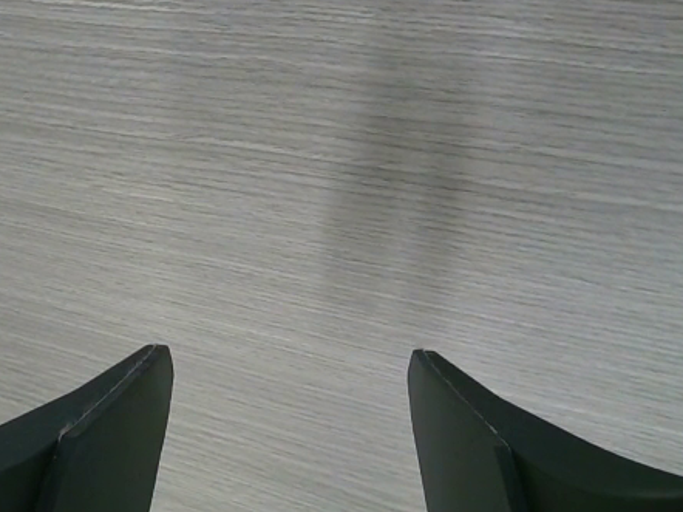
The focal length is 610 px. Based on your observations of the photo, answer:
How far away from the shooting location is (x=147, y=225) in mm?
279

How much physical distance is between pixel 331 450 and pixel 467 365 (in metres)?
0.08

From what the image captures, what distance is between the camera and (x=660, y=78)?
0.22 meters

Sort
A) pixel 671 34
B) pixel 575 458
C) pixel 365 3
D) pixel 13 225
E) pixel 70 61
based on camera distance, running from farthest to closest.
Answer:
pixel 13 225
pixel 70 61
pixel 365 3
pixel 671 34
pixel 575 458

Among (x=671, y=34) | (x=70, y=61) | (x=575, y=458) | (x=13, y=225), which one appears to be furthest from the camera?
(x=13, y=225)

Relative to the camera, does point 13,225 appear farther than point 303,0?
Yes

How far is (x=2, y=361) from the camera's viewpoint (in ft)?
1.05

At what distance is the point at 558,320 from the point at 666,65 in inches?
3.83

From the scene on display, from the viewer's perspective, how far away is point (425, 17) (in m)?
0.23

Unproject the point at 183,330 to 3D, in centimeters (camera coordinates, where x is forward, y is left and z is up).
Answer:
(28.6, 7.7, -3.6)

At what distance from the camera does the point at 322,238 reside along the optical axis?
0.26 m

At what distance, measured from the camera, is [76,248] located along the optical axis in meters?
0.29

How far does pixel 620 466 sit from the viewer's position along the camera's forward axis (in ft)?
0.26

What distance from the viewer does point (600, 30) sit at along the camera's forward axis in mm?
219

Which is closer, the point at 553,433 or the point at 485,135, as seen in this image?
the point at 553,433

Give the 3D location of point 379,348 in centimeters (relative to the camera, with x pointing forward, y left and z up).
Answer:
(26.3, -1.6, -4.0)

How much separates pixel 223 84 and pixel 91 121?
6.9 cm

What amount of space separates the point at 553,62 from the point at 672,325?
10.7 centimetres

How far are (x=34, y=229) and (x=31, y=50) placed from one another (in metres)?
0.09

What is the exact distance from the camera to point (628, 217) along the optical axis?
0.751 ft

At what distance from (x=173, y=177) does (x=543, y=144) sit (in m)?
0.15

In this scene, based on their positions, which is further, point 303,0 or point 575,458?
point 303,0

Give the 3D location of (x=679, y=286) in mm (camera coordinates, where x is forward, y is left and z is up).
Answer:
(230, -123, -12)
